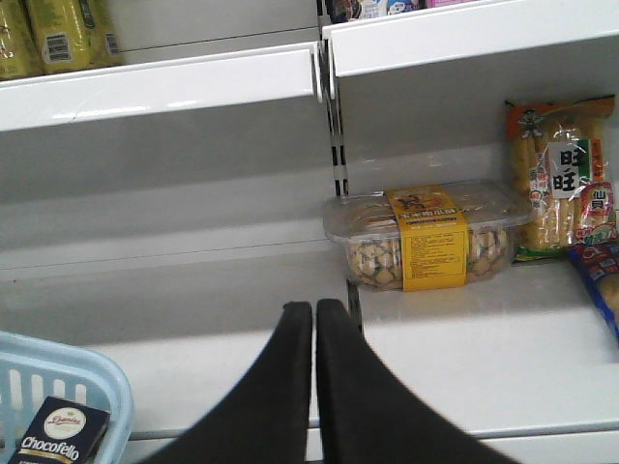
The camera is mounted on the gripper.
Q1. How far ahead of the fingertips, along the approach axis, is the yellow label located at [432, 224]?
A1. The yellow label located at [432, 224]: 38 cm.

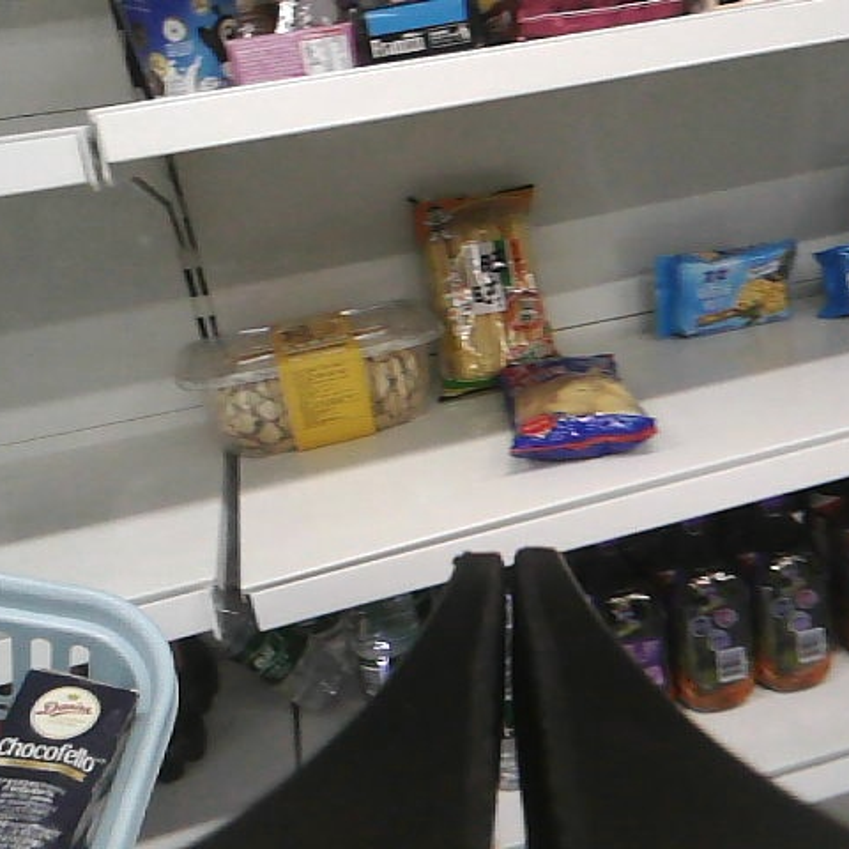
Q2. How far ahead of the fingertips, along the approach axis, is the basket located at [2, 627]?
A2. The basket located at [2, 627]: 22 cm.

